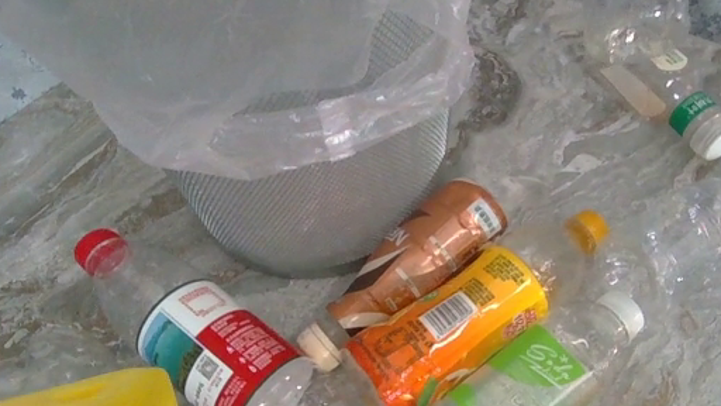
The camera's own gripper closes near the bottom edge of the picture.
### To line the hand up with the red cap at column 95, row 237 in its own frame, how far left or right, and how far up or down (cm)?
25.2 centimeters to the left, 12.6 centimeters down

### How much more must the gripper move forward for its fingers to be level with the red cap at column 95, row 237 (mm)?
~267 millimeters

